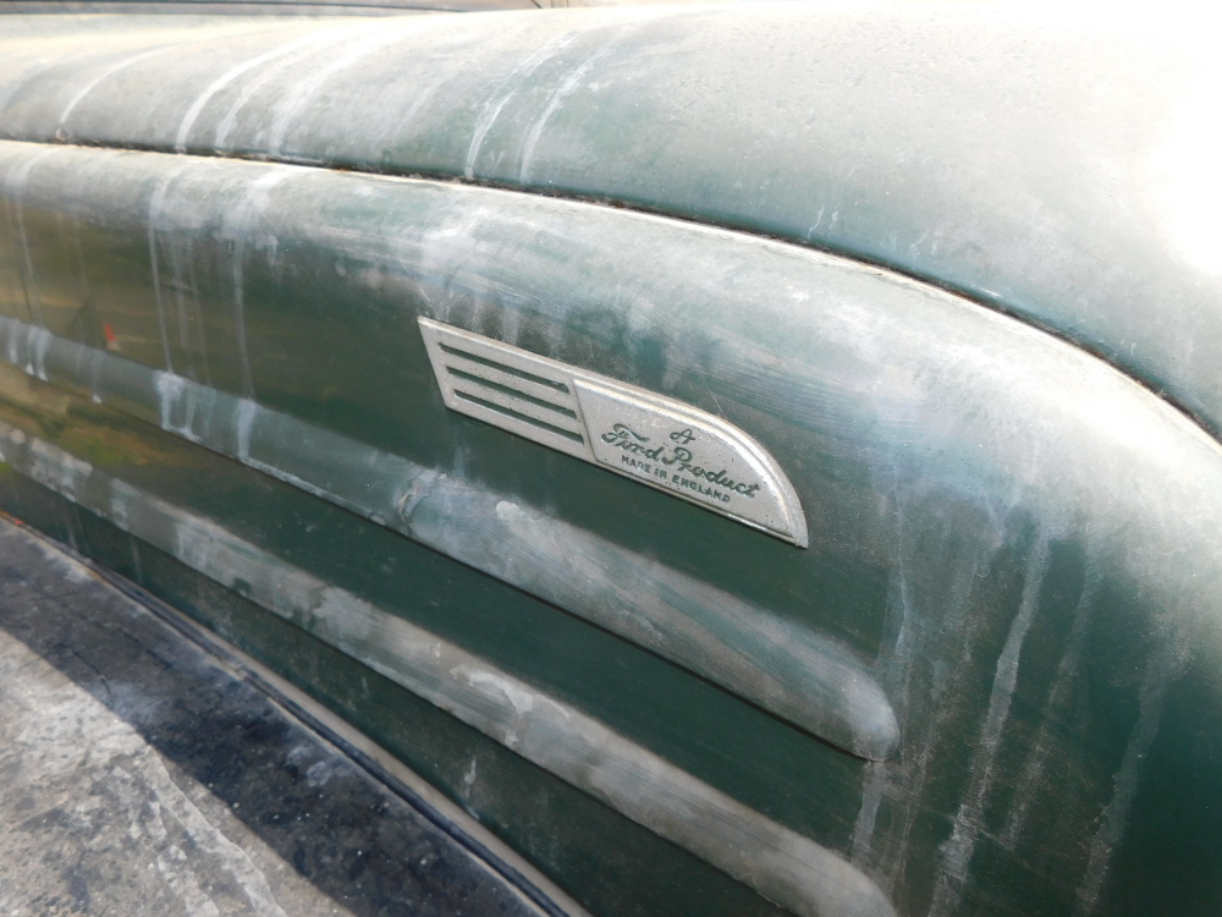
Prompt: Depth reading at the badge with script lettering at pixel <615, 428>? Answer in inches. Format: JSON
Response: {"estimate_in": 18.6}

